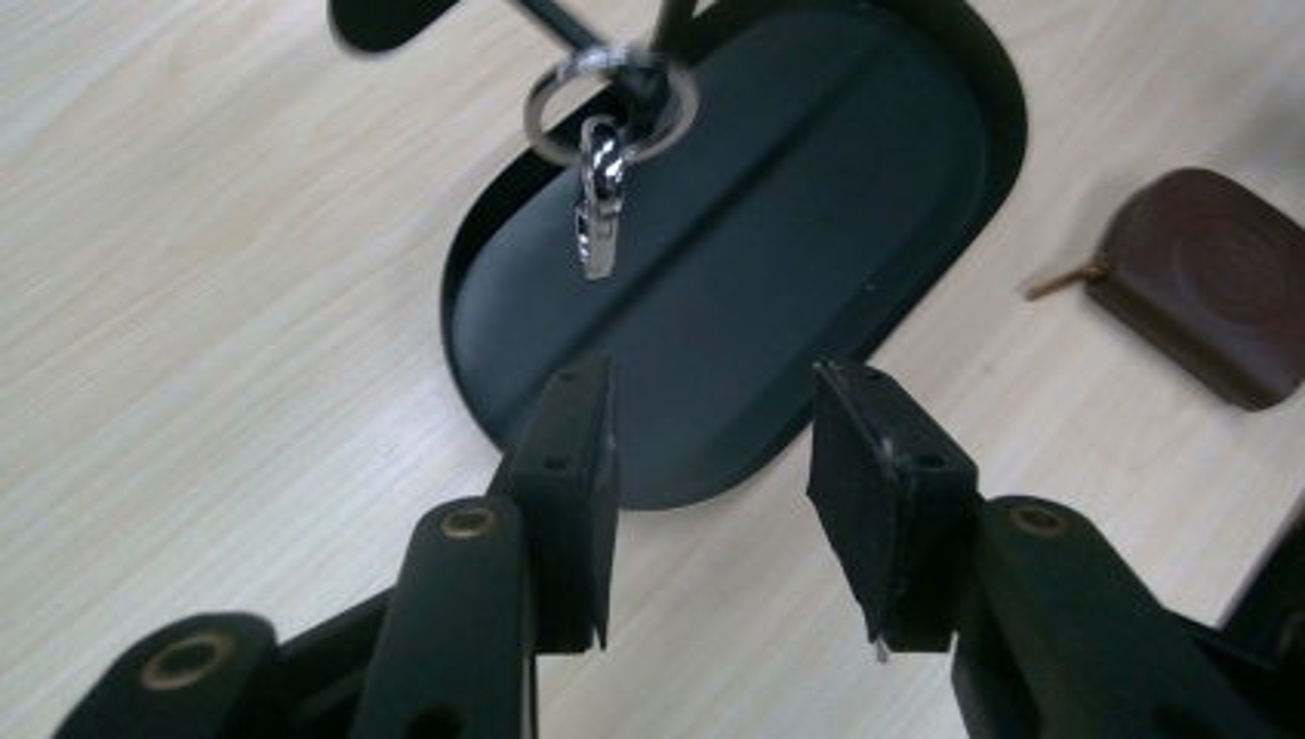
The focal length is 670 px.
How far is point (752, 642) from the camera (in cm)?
26.4
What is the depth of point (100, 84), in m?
0.272
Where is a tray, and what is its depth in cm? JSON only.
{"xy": [770, 263], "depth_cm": 29.8}
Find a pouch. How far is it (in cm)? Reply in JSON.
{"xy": [1217, 284], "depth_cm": 30.1}
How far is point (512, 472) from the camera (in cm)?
7.5
